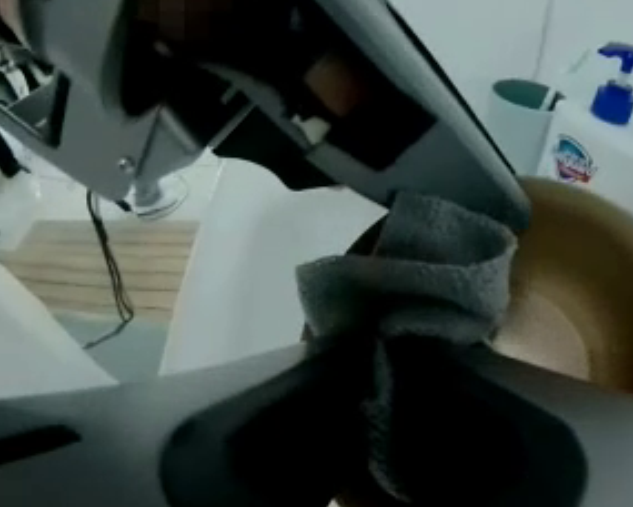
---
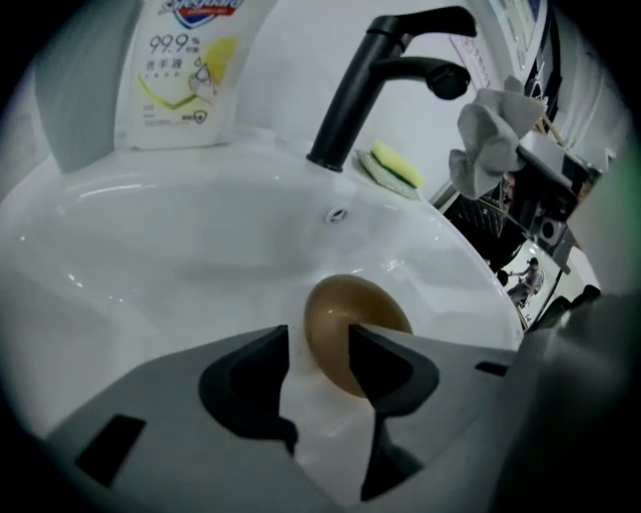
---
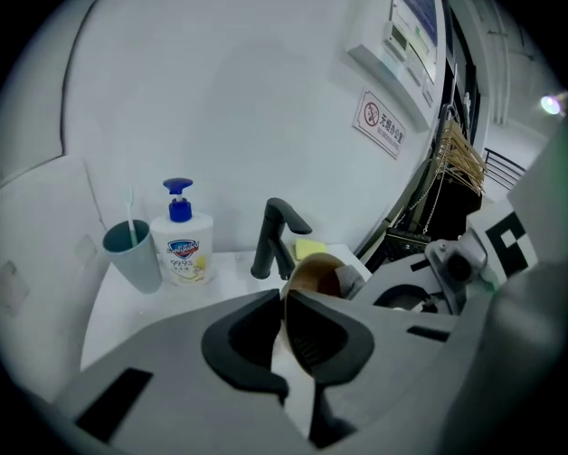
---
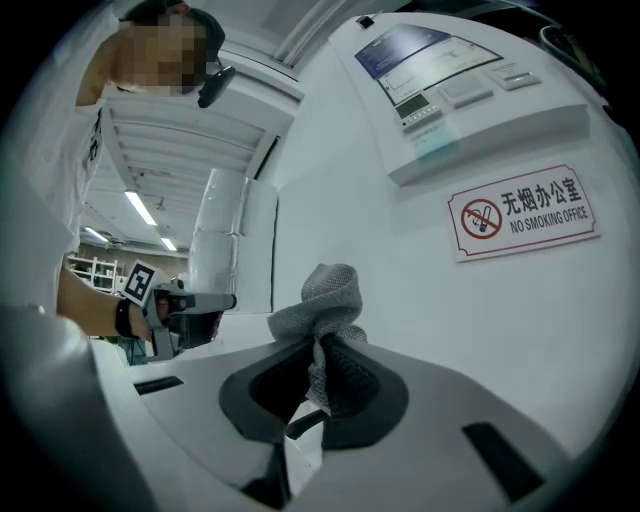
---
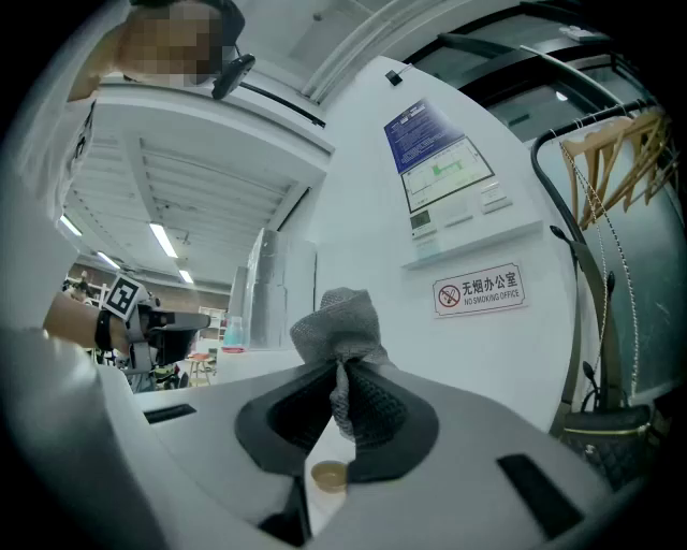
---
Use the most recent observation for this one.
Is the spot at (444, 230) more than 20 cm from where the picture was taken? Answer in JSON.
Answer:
{"estimate": true}
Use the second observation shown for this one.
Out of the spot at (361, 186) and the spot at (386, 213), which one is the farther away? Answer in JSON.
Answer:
{"estimate": "spot at (386, 213)"}
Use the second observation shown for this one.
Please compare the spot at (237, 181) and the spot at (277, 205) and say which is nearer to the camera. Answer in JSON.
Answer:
{"estimate": "spot at (237, 181)"}
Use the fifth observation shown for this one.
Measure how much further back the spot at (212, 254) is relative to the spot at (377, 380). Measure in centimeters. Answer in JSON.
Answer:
{"estimate_cm": 291.4}
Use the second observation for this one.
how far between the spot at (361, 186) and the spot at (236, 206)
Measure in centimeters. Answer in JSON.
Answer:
{"estimate_cm": 12.9}
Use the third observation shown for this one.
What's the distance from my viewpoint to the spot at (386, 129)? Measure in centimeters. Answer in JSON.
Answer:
{"estimate_cm": 30.1}
